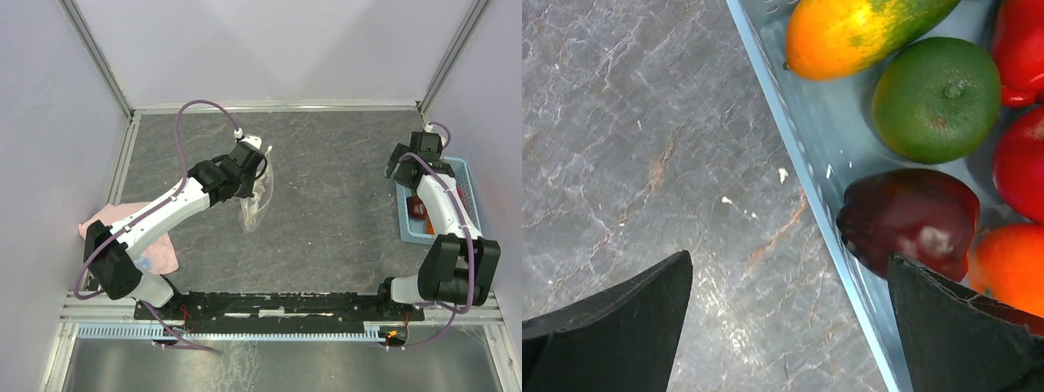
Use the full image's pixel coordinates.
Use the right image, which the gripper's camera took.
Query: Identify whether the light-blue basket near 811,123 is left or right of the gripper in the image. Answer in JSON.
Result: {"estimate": "right"}
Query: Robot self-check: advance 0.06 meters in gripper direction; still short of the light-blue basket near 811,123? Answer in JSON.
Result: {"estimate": true}
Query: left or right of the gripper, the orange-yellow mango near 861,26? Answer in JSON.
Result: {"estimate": "right"}
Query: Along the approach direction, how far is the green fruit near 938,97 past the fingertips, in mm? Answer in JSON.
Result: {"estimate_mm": 99}
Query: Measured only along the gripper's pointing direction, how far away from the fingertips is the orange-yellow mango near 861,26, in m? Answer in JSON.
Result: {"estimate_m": 0.122}
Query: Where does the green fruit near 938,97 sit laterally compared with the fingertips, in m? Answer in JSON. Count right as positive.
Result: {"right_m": 0.086}
